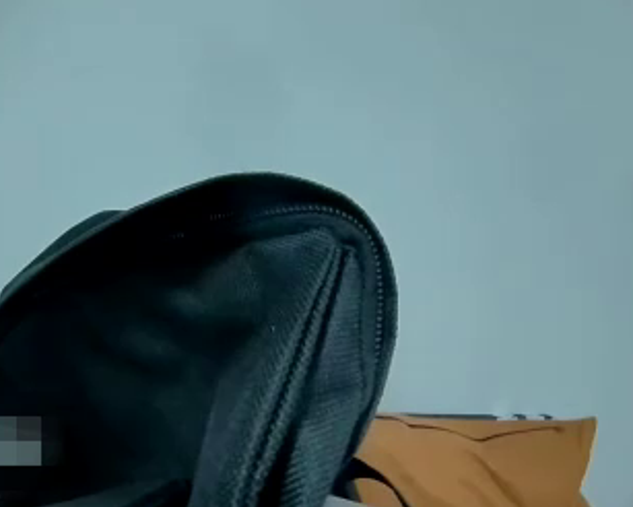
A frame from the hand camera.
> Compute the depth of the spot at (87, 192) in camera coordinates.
The spot at (87, 192) sits about 724 mm away.
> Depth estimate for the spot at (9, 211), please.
That's 748 mm.
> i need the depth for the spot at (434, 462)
442 mm from the camera.
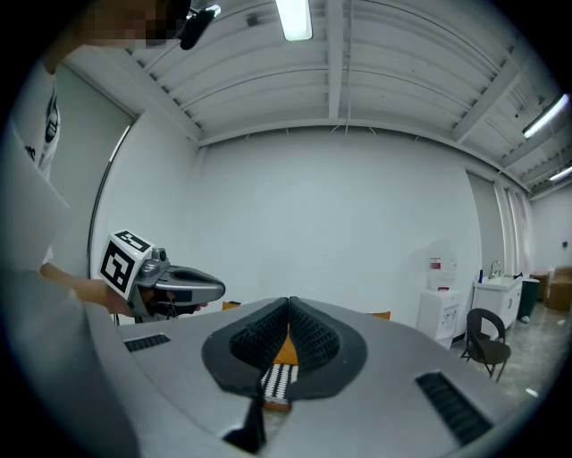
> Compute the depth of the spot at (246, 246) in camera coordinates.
The spot at (246, 246) sits about 1557 mm away.
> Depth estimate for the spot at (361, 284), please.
That's 1229 mm.
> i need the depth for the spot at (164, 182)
1436 mm from the camera.
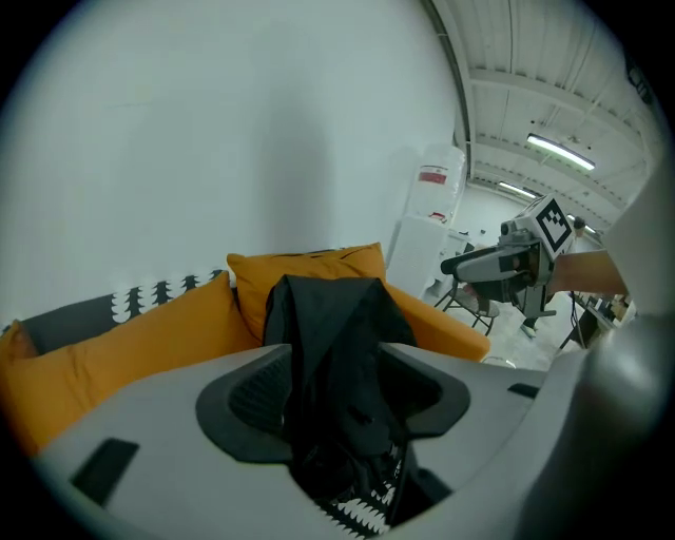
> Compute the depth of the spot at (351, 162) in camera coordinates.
The spot at (351, 162) sits about 578 mm away.
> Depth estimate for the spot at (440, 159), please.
That's 799 mm.
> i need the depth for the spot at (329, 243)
667 mm from the camera.
